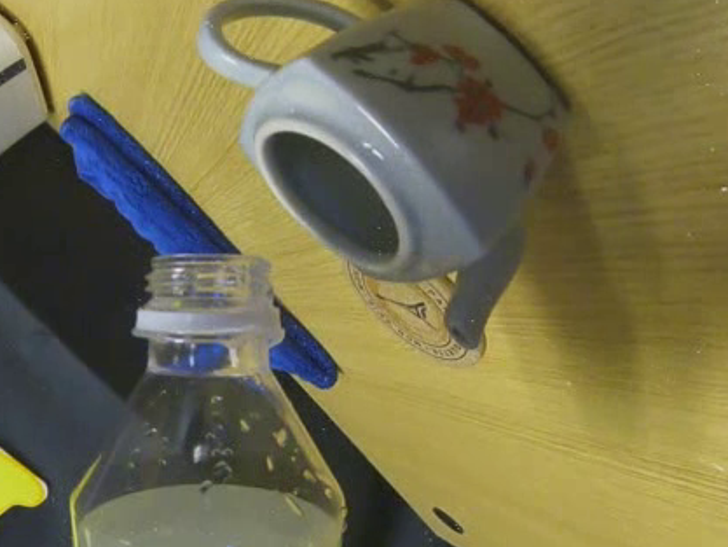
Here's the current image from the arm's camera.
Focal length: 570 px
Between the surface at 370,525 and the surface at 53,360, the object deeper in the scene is the surface at 370,525.
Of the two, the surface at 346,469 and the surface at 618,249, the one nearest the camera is the surface at 618,249.
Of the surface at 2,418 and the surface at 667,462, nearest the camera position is the surface at 667,462.
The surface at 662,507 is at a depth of 9.9 inches.
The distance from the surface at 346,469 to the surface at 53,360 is 17.1 inches.
